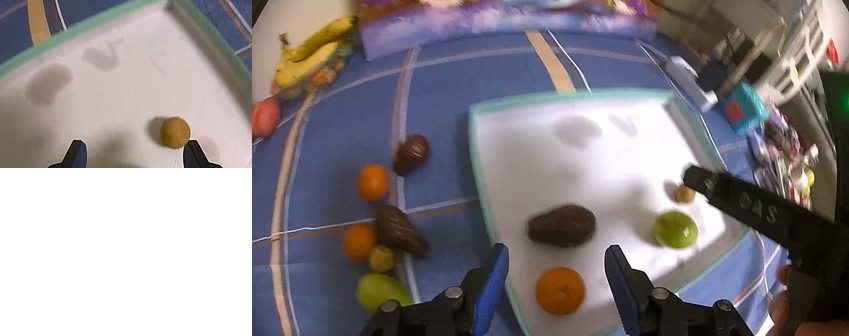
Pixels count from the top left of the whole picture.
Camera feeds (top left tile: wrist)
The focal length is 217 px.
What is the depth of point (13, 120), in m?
0.211
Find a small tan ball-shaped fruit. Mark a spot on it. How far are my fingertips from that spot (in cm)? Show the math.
Where the fingertips would meet: pixel (135, 149), depth ~ 12.9 cm
Small tan ball-shaped fruit: pixel (175, 132), depth ~ 16.6 cm
Forward = object depth - fingertip depth = 16.6 - 12.9 = 3.7 cm
Right of the fingertips ~ 3.2 cm
Down from the fingertips ~ -0.3 cm
Distance = sqrt(forward**2 + right**2 + down**2) = sqrt(3.7**2 + 3.2**2 + (-0.3)**2) = 4.9 cm
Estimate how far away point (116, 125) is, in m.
0.196
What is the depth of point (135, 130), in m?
0.192
